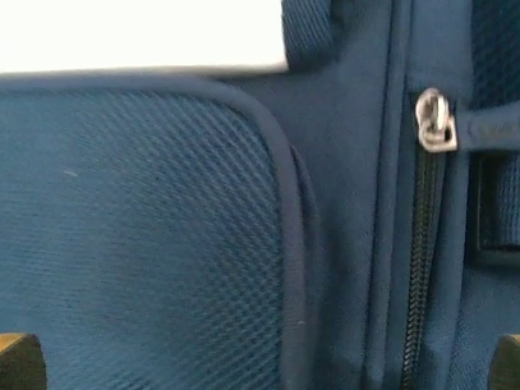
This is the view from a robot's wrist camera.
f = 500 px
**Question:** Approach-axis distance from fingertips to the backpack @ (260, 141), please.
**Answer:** 3.7 centimeters.

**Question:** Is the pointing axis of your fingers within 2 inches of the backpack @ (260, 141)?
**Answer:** Yep.

